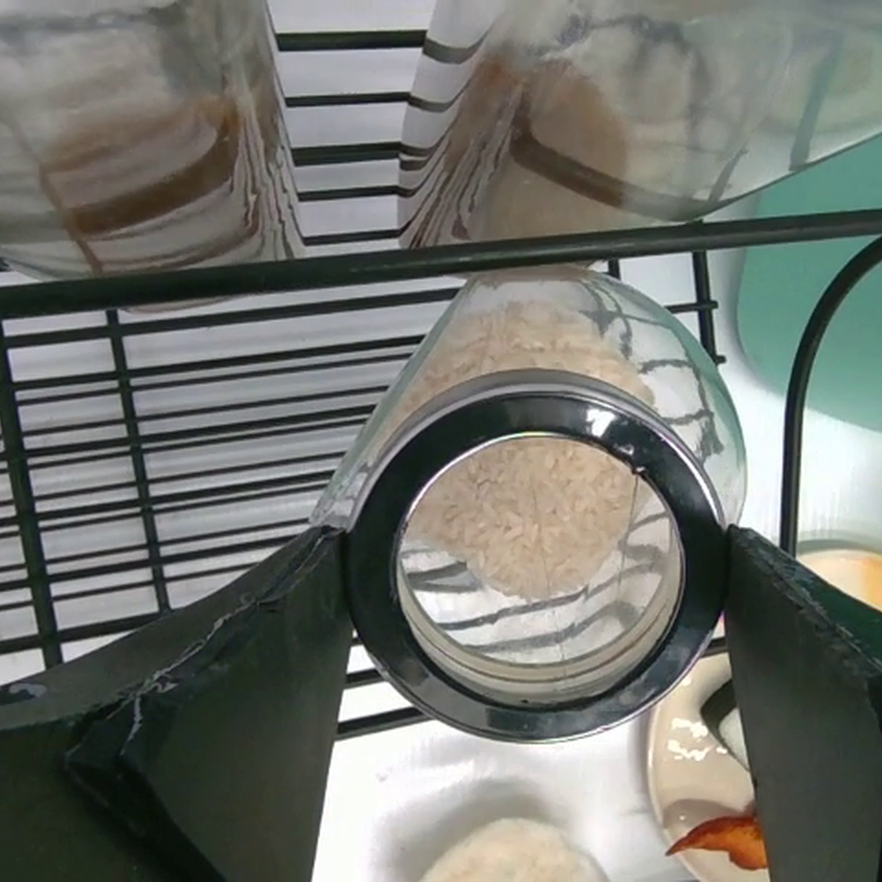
### For a person standing where the camera is and facing the same way, which hand, left or right, is nearer to the plate at pixel <697, 780>?
Right.

### If this photo were rotated 180 degrees, would the plate at pixel <697, 780> end up left of centre?
Yes.

